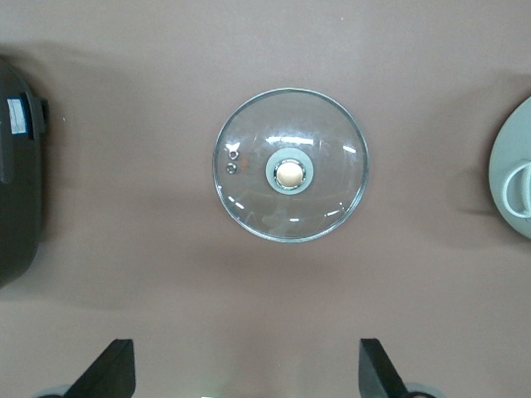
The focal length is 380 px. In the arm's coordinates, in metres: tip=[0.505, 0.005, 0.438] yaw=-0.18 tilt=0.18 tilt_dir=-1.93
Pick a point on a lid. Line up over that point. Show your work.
Lid: pixel (290, 165)
Going straight down, the gripper lands at: (273, 170)
Error right in the image: about 0.024 m
Error up in the image: about 0.008 m
Image right, in the arm's axes = (cos(yaw), sin(yaw)) = (cos(-0.18), sin(-0.18)) = (0.984, -0.179)
Image up, in the arm's axes = (-sin(yaw), cos(yaw)) = (0.179, 0.984)
Move = error right * image right + error up * image up = 0.024 * (0.984, -0.179) + 0.008 * (0.179, 0.984) = (0.025, 0.004) m
Goal = tip + move = (0.505, 0.005) + (0.025, 0.004) = (0.530, 0.009) m
Length of the move = sqrt(0.025^2 + 0.004^2) = 0.025 m
Already lined up (within 0.02 m)? 0.025 >= 0.02, so no
